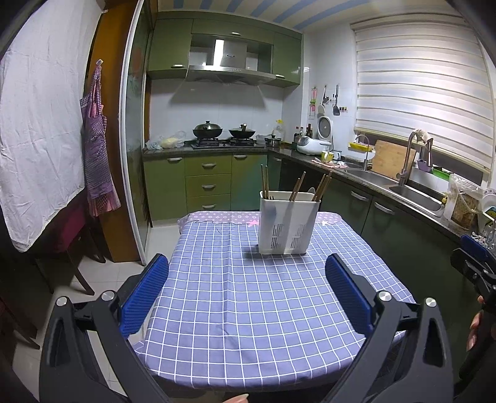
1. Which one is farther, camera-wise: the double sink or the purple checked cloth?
the double sink
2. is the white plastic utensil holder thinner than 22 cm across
yes
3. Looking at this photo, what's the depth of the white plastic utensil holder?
approx. 45.6 cm
